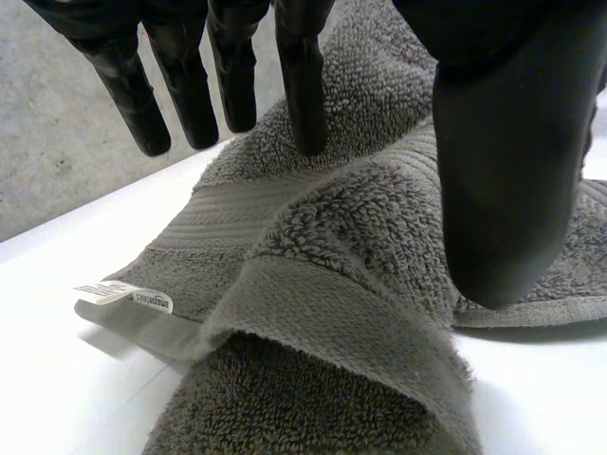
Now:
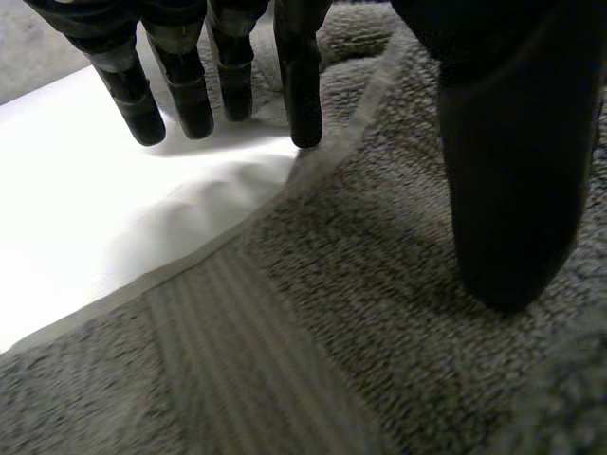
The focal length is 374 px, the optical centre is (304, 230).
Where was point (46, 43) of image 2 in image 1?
[75, 176]
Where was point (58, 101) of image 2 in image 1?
[73, 231]
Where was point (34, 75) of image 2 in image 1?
[58, 203]
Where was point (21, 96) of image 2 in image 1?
[42, 223]
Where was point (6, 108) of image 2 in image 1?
[24, 237]
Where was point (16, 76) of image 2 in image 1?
[41, 205]
